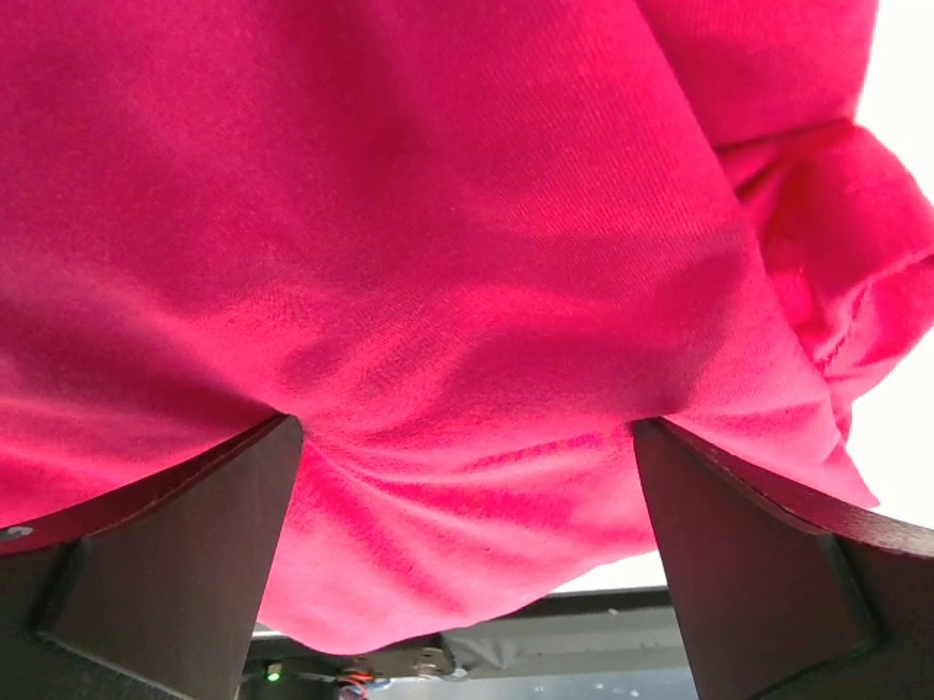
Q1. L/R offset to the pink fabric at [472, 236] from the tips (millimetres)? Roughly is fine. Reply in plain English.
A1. 4 mm right, roughly.

